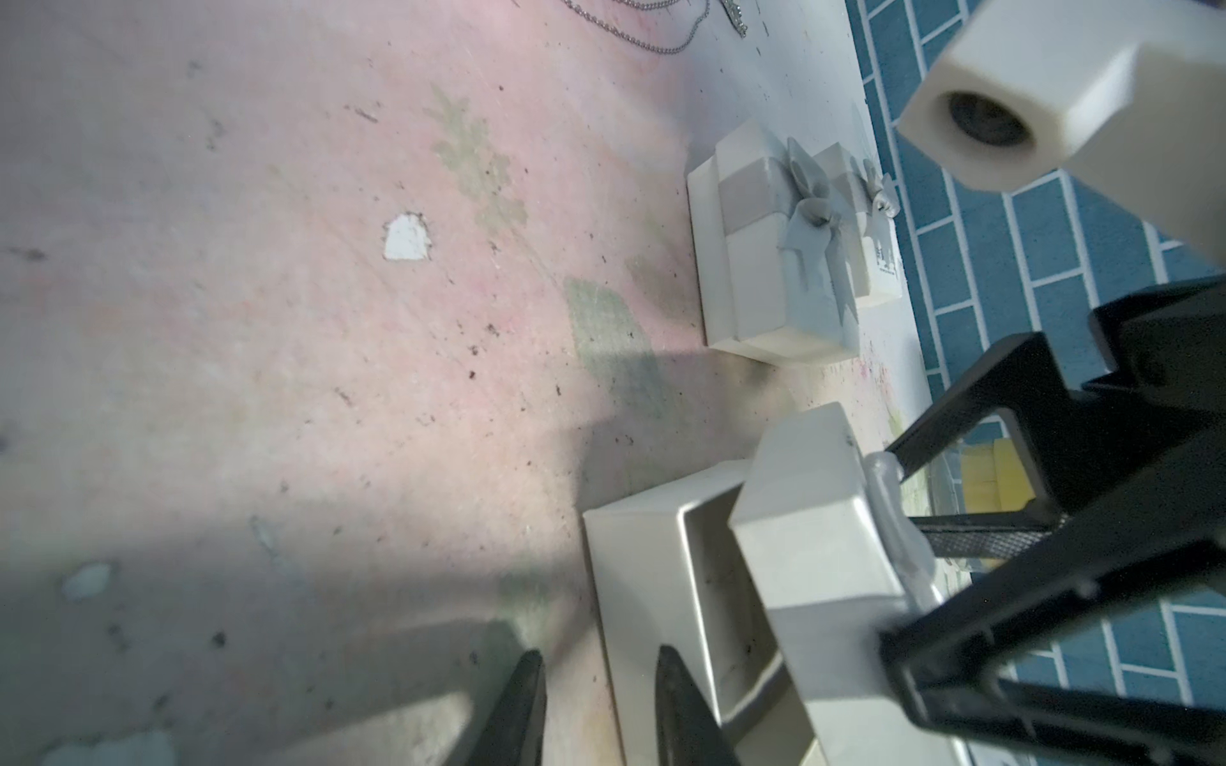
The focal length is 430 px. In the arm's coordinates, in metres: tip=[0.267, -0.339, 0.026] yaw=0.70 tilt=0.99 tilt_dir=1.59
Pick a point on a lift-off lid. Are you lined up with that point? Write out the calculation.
Lift-off lid: at (808, 530)
Going straight down, the gripper lands at: (572, 646)
Gap right in the image ≈ 0.008 m
Gap up in the image ≈ 0.025 m
Image right, in the arm's axes = (cos(yaw), sin(yaw)) = (cos(0.70), sin(0.70)) = (0.765, 0.644)
Image up, in the arm's axes = (-sin(yaw), cos(yaw)) = (-0.644, 0.765)
Move = gap right * image right + gap up * image up = 0.008 * (0.765, 0.644) + 0.025 * (-0.644, 0.765) = (-0.010, 0.024) m
Target = tip + move = (0.267, -0.339) + (-0.010, 0.024) = (0.257, -0.315) m
Length of the move = sqrt((-0.010)^2 + 0.024^2) = 0.026 m
Lined up (within 0.02 m)? 0.026 >= 0.02, so no
